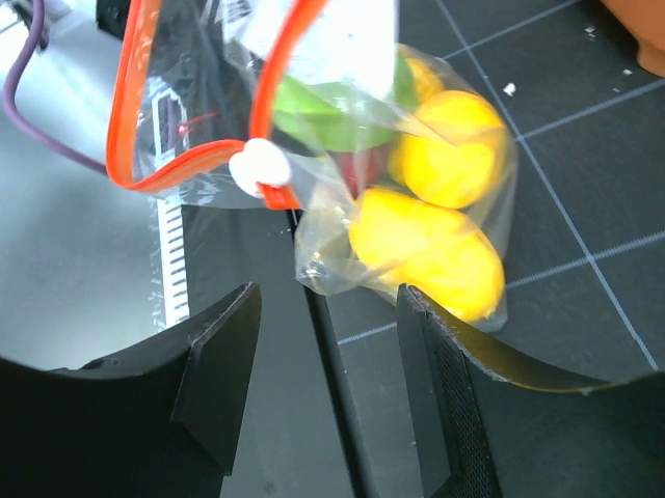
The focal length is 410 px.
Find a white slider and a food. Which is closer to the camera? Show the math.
White slider: pixel (262, 163), depth ≈ 16.4 cm
Food: pixel (451, 158), depth ≈ 22.4 cm
Compare the depths: 16.4 < 22.4
Closer to the camera: white slider
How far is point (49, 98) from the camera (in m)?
0.536
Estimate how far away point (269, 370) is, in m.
0.303
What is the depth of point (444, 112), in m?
0.231
